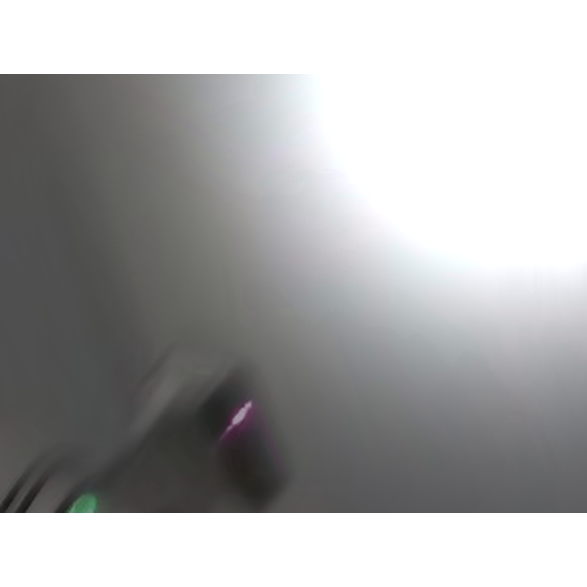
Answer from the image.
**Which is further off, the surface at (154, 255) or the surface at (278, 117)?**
The surface at (154, 255) is the more distant one.

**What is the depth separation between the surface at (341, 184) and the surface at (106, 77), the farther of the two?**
The surface at (106, 77) is farther by 29.4 centimeters.

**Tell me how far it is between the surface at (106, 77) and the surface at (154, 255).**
roughly 20.5 centimeters

